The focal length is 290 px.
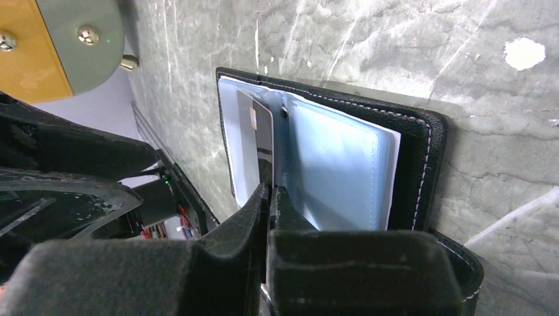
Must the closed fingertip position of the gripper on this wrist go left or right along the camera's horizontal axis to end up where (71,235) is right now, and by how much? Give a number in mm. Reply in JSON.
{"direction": "left", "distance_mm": 103}

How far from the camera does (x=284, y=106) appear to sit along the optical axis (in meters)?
0.134

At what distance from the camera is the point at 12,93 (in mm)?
342

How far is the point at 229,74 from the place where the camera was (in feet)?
0.595

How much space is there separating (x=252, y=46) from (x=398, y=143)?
0.340 feet

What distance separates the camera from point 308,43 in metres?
0.121

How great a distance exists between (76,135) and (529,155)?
0.188 metres

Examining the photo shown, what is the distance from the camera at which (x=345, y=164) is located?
0.108 metres

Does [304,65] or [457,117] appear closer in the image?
[457,117]

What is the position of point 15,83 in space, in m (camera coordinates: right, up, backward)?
(-0.319, 0.087, -0.335)

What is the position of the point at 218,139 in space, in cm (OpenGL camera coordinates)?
(-5.7, 1.4, -24.6)

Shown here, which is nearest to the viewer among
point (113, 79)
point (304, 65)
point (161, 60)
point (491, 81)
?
point (491, 81)

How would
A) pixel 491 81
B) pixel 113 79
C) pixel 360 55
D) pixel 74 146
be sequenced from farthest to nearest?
pixel 113 79 → pixel 74 146 → pixel 360 55 → pixel 491 81

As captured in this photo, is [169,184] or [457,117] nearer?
[457,117]

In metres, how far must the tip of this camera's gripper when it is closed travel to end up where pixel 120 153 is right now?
0.088

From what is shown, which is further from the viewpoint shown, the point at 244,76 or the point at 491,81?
the point at 244,76

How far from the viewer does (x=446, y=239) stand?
9.3cm

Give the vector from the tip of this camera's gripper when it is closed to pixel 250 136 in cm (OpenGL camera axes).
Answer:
(-1.4, 3.0, -1.2)

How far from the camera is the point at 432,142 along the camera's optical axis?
8.3 centimetres

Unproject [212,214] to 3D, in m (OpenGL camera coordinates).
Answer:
(-0.086, -0.070, -0.342)

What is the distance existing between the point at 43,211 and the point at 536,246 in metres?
0.189

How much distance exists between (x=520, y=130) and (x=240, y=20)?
14.1cm

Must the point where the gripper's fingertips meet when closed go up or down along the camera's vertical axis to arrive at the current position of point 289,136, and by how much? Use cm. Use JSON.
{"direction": "up", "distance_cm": 2.8}

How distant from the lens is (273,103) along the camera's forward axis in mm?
138

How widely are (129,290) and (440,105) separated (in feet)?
0.285

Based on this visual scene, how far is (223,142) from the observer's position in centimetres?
23.6
